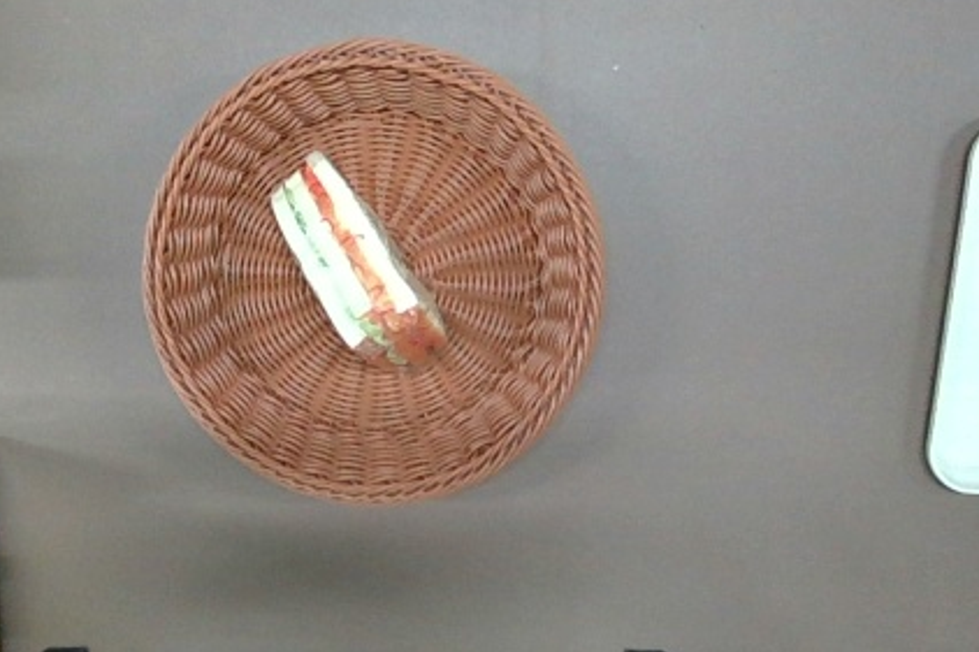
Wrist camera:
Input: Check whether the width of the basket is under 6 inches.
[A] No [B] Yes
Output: [A] No
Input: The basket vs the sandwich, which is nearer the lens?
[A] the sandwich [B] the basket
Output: [A] the sandwich
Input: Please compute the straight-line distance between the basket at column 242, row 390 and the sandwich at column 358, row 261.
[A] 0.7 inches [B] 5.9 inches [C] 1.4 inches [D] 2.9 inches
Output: [B] 5.9 inches
